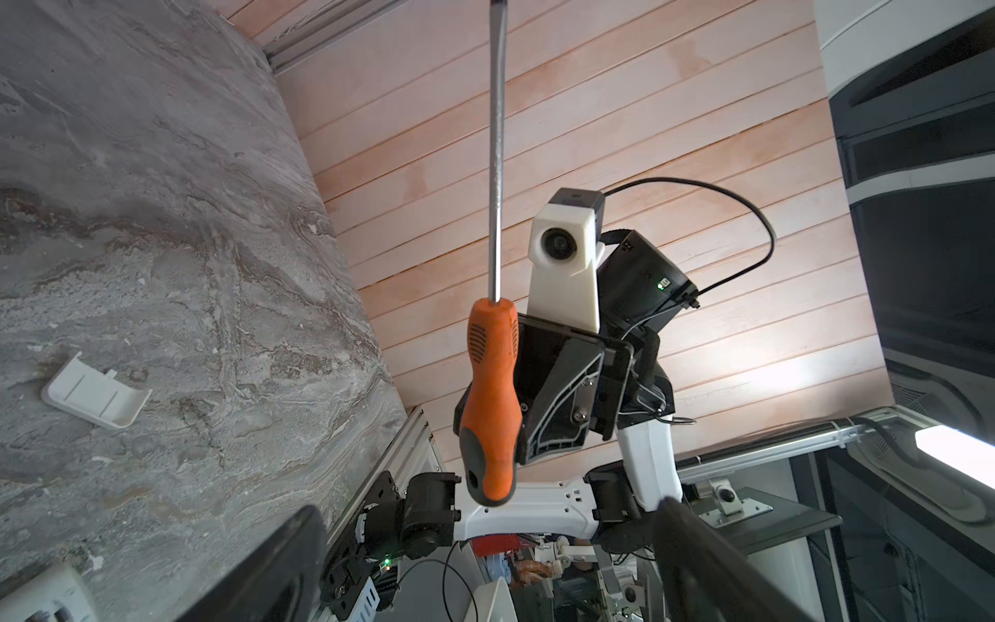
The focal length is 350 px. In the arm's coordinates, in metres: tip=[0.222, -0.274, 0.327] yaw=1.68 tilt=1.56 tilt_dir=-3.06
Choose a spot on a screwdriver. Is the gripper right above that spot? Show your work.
Screwdriver: pixel (492, 411)
Spot straight below the gripper: left of the image
Error right in the image ≈ 0.018 m
Error up in the image ≈ 0.060 m
Image right, in the arm's axes = (cos(yaw), sin(yaw)) = (cos(1.68), sin(1.68)) = (-0.109, 0.994)
Image up, in the arm's axes = (-sin(yaw), cos(yaw)) = (-0.994, -0.109)
Move = error right × image right + error up × image up = 0.018 × (-0.109, 0.994) + 0.060 × (-0.994, -0.109) = (-0.062, 0.011) m
Target = tip + move = (0.222, -0.274) + (-0.062, 0.011) = (0.160, -0.263) m
Distance to move = √((-0.062)² + 0.011²) = 0.063 m
Lined up (within 0.02 m)? 0.063 ≥ 0.02, so no
